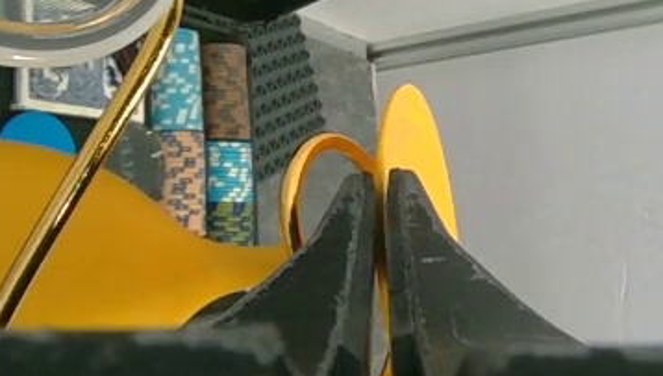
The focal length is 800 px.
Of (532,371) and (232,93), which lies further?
(232,93)

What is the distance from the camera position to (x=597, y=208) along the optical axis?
802 mm

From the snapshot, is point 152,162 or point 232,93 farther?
point 232,93

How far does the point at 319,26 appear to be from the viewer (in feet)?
2.677

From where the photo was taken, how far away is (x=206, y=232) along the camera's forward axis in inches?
22.05

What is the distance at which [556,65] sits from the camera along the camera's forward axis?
830 mm

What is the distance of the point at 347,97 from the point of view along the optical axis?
844 millimetres

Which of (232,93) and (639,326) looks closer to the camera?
(232,93)

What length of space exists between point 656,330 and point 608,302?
0.168 feet

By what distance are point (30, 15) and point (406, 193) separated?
6.1 cm

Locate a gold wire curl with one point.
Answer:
(87,169)

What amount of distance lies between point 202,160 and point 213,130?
0.114 feet

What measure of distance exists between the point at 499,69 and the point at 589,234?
0.202 metres

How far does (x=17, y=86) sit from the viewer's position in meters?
0.432

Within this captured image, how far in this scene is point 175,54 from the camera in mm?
525

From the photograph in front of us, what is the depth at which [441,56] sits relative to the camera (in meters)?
0.897

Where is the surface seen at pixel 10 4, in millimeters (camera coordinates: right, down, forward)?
(-40, -23, 100)

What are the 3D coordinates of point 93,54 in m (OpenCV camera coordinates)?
(-0.031, -0.018, 0.105)
